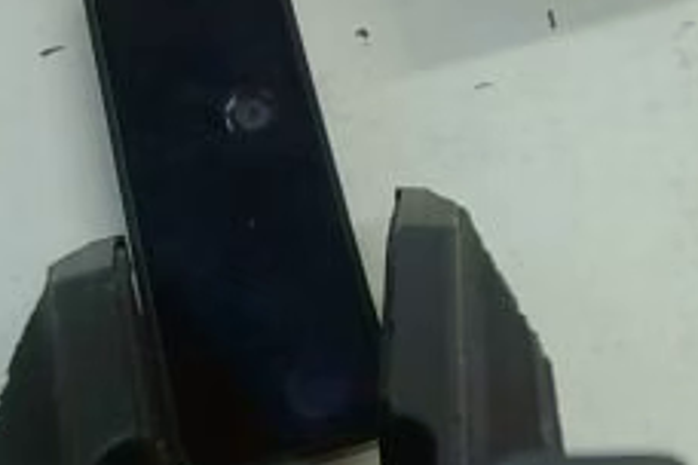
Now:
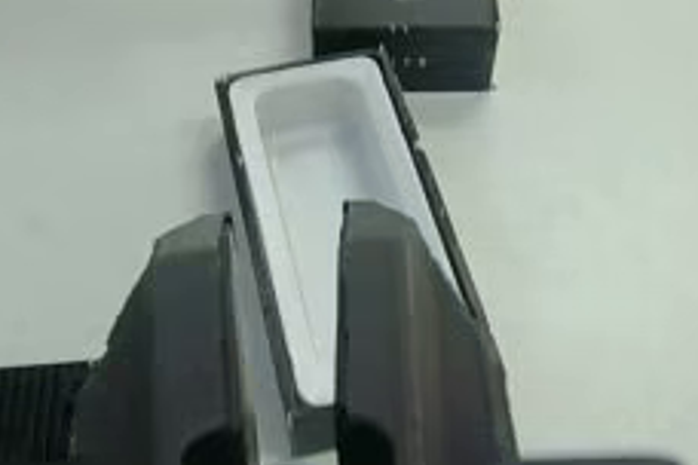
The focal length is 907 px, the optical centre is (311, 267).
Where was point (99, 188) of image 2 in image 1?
out of view
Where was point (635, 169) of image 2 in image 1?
out of view
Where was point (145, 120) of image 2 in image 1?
out of view
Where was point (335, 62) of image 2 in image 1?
out of view
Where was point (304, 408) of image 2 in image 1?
out of view
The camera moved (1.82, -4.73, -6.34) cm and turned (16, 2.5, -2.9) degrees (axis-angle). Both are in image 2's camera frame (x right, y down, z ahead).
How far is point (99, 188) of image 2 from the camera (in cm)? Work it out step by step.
In image 1: out of view, so can't triangulate
Depth ~ 25.7 cm
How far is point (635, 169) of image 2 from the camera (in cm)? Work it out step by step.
In image 1: out of view, so can't triangulate
Depth ~ 25.6 cm
